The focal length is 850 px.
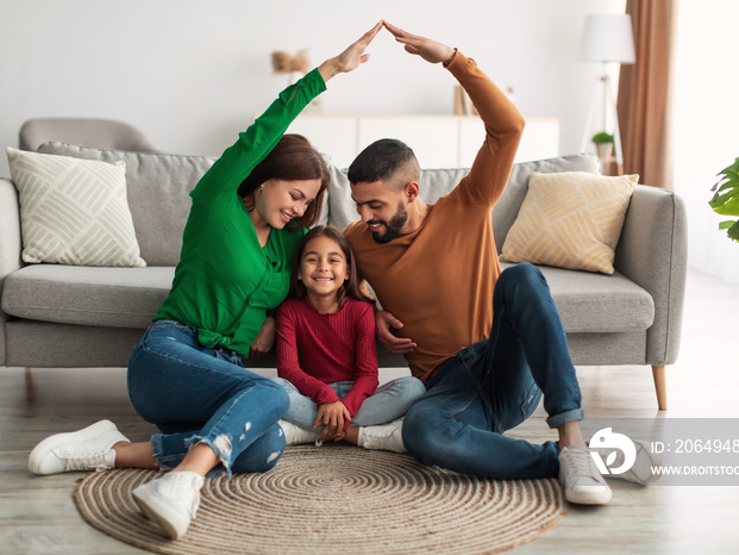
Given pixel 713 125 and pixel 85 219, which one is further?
pixel 713 125

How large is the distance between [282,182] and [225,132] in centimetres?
399

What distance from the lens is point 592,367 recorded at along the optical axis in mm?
3164

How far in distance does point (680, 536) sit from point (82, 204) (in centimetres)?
203

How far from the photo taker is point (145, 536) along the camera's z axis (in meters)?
1.64

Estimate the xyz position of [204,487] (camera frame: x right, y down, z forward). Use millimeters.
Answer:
(-368, 467, 1895)

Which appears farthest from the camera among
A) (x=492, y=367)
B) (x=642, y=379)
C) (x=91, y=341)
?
(x=642, y=379)

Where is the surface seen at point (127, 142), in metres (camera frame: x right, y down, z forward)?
(-1.34, -0.75, 4.72)

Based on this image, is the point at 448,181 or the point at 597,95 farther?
the point at 597,95

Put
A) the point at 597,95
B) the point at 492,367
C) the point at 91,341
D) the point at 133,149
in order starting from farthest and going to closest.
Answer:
the point at 597,95 > the point at 133,149 > the point at 91,341 > the point at 492,367

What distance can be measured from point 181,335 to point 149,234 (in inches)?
38.1

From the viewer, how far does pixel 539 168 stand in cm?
309

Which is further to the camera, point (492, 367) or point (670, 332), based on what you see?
point (670, 332)

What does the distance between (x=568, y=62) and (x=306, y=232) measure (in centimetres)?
433

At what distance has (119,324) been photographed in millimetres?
2438

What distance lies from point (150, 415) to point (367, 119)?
3.70m

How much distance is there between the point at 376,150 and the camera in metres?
2.07

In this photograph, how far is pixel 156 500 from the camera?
1.56 metres

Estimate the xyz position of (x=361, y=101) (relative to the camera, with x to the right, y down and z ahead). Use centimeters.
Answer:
(-6, -123, 595)

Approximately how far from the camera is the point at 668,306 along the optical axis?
101 inches

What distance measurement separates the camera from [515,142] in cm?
202

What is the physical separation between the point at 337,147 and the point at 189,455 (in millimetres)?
3898

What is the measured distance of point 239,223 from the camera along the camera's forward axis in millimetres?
2071
